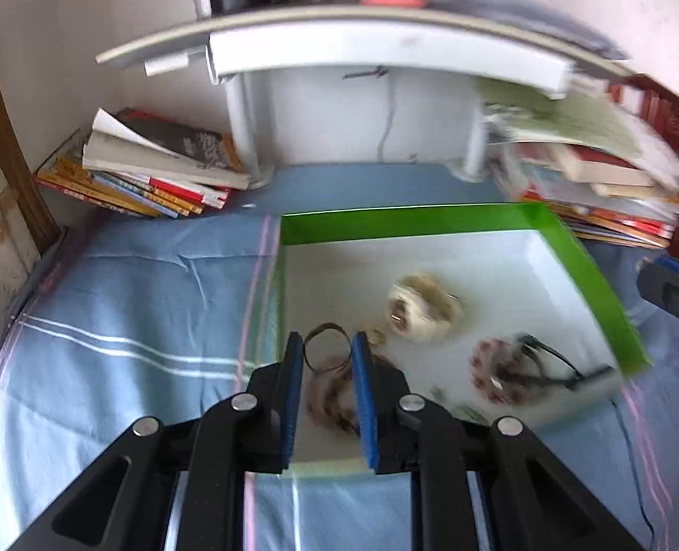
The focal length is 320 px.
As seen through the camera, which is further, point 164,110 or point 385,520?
point 164,110

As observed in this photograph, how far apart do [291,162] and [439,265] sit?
0.317 metres

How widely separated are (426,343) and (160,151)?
356mm

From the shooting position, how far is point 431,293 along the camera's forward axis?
27.7 cm

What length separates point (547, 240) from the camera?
0.291 metres

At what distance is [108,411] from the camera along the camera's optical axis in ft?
0.685

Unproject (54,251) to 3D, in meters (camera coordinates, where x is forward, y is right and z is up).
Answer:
(0.323, -0.399, 0.027)

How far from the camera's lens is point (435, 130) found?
47.9cm

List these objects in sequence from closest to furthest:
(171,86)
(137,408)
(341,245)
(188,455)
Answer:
(188,455)
(137,408)
(341,245)
(171,86)

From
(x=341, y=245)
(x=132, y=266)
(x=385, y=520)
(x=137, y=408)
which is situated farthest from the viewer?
(x=132, y=266)

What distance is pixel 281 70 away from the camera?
0.396 metres

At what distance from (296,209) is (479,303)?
251 millimetres

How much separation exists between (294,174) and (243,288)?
0.240m

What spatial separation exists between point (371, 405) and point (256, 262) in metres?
0.273

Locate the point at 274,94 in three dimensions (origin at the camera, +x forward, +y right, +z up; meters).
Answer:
(0.423, -0.096, 0.271)

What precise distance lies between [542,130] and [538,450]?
0.905 feet

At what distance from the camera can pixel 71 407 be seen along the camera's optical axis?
204 millimetres

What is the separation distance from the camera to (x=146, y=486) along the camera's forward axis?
0.046 m

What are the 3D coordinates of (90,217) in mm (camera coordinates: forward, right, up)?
(395, -392, 87)

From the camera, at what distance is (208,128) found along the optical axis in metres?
0.444

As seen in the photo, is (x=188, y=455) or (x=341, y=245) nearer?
(x=188, y=455)

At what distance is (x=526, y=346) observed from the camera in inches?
9.76

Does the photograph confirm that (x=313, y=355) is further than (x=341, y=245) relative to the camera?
No
